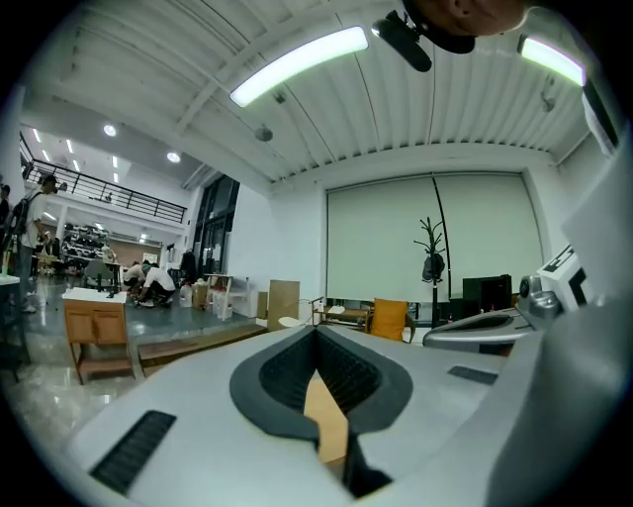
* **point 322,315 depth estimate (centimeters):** 219
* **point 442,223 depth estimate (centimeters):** 170
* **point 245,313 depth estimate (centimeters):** 256
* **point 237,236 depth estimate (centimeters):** 327
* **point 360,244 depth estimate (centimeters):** 220
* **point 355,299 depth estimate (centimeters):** 211
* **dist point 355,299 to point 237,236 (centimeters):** 288
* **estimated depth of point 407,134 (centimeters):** 154
